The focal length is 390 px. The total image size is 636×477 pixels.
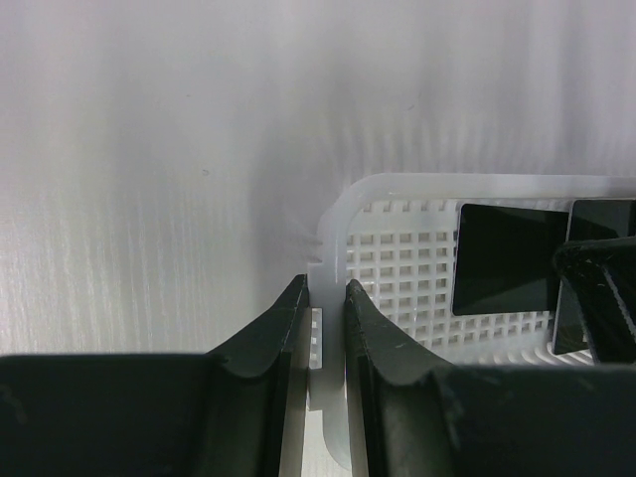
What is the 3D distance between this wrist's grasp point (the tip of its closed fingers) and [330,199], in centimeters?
3.7

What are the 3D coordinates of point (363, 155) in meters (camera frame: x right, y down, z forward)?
(0.017, -0.035, 0.163)

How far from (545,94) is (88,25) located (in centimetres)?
20.0

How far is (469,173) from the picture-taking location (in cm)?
18.2

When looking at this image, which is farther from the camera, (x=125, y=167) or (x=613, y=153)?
(x=613, y=153)

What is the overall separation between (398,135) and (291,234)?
0.208 ft

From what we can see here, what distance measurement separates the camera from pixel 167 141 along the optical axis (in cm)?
13.6

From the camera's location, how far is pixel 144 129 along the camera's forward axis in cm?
13.3

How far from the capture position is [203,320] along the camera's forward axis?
148 millimetres

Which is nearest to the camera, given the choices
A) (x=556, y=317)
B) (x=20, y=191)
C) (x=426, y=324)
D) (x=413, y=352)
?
(x=413, y=352)

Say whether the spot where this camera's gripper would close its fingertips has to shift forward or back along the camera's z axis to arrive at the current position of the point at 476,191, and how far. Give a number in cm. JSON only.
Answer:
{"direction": "forward", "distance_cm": 2.2}

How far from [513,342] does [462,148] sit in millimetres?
103

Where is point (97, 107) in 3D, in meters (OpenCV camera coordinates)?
(-0.075, -0.044, 0.128)

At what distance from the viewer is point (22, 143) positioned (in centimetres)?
12.2

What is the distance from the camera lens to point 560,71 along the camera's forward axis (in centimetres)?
19.5

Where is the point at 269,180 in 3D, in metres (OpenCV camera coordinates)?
(-0.021, -0.023, 0.150)

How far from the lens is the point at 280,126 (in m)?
0.15

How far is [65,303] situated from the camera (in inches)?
5.16

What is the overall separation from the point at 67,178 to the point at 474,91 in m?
0.17

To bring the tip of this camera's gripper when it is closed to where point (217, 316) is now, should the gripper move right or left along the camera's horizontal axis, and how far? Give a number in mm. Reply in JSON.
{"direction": "left", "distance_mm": 42}

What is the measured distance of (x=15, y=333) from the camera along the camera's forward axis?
5.00 inches

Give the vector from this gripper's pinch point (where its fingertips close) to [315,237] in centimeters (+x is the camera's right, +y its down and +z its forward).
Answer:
(-0.4, -2.0, 1.0)

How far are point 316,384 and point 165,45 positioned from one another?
0.423 feet

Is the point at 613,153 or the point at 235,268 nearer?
the point at 235,268

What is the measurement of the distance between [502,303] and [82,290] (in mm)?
180

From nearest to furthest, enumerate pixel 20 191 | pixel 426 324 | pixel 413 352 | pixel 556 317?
1. pixel 413 352
2. pixel 20 191
3. pixel 426 324
4. pixel 556 317

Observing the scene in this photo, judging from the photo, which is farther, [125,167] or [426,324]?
[426,324]
